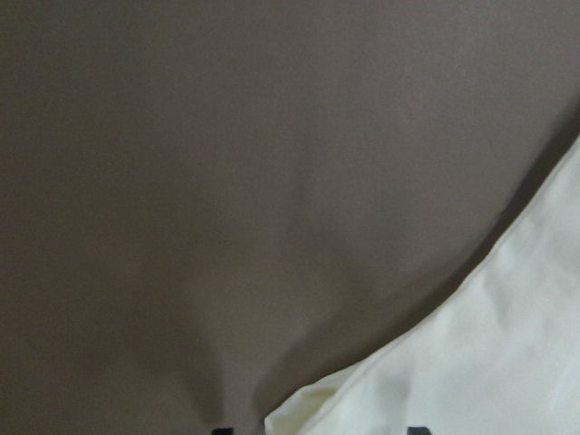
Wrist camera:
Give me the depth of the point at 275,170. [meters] 0.164 m
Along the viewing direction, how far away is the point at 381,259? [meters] 0.172 m
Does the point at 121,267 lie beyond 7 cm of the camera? yes
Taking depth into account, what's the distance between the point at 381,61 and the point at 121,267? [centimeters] 12.9 cm
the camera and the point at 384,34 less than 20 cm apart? yes
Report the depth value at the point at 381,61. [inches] 6.8 in
